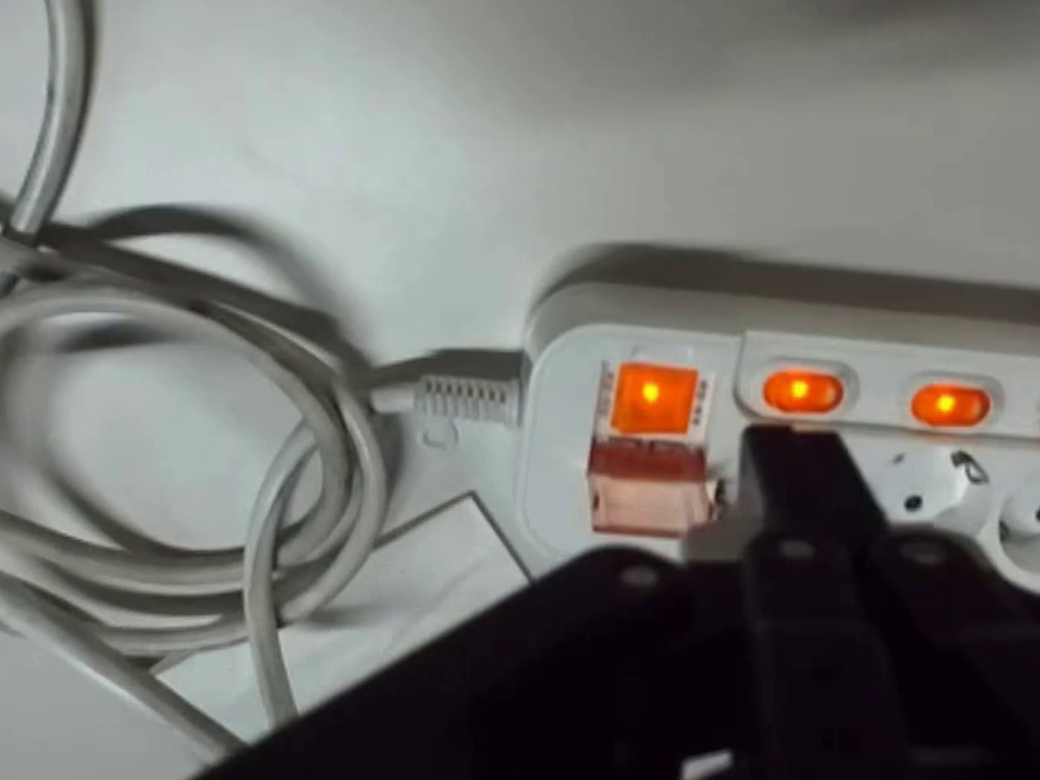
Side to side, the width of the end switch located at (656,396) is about 0.023 m.
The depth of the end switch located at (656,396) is 0.307 m.
